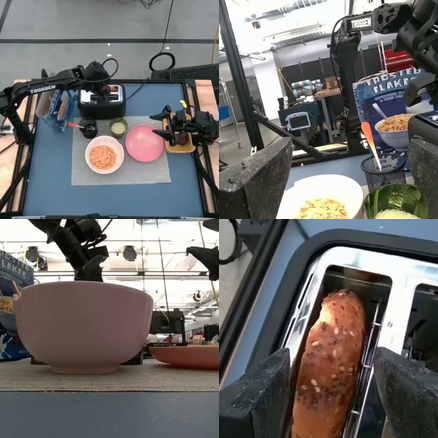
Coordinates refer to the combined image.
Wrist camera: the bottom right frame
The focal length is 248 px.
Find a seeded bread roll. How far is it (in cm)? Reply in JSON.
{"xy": [328, 364], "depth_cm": 10.1}
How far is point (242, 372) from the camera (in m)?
0.305
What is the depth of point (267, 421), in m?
0.070
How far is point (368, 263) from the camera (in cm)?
12.3
